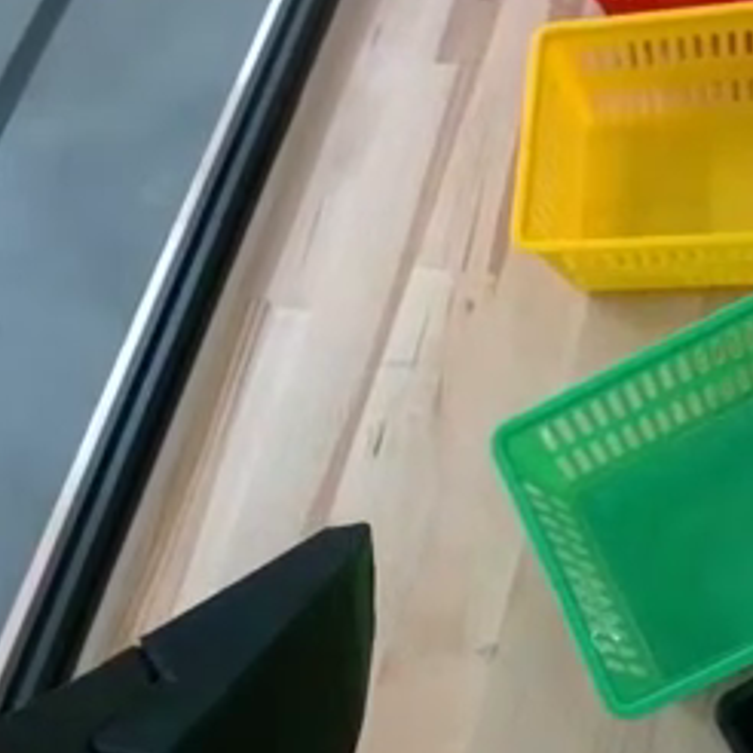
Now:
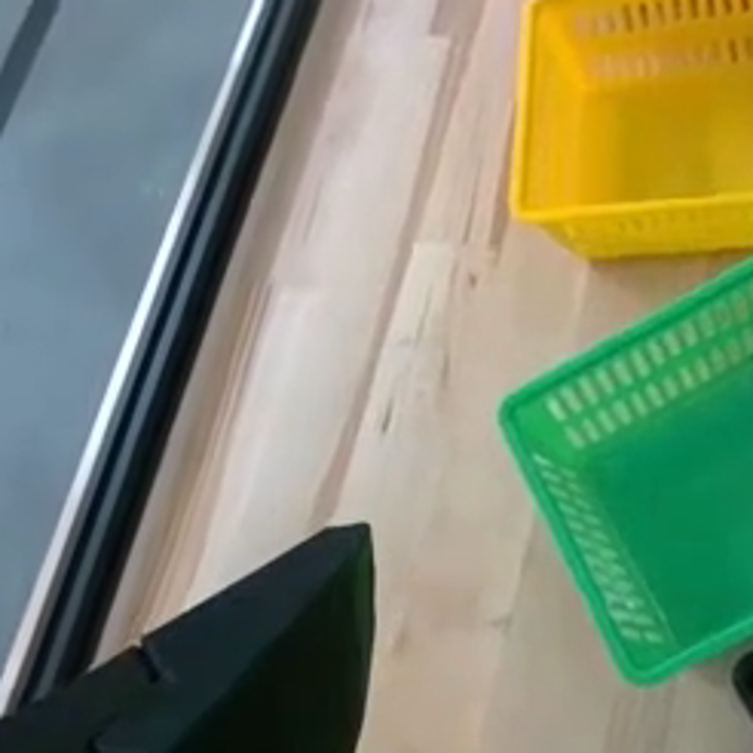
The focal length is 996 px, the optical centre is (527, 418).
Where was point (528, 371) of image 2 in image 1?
[523, 400]
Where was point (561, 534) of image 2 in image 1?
[550, 564]
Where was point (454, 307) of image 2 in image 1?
[451, 333]
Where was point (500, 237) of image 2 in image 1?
[499, 265]
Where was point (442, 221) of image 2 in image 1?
[442, 247]
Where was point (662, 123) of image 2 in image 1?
[664, 159]
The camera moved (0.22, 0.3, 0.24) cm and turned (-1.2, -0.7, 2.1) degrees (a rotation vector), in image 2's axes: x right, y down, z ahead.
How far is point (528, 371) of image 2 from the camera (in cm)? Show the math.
Same point in image 1: (523, 400)
Lens distortion: small
With the camera's turn undone = (523, 400) rotated by (1.2, 0.7, -2.1) degrees = (534, 379)
Parallax in y = 379 − 371 = 8 px, too small to triangulate
Estimated depth ≈ 42.0 cm
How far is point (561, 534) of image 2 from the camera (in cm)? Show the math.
Same point in image 1: (550, 564)
Lens distortion: small
With the camera's turn undone = (550, 564) rotated by (1.2, 0.7, -2.1) degrees = (567, 542)
Parallax in y = 542 − 534 = 8 px, too small to triangulate
Estimated depth ≈ 33.1 cm
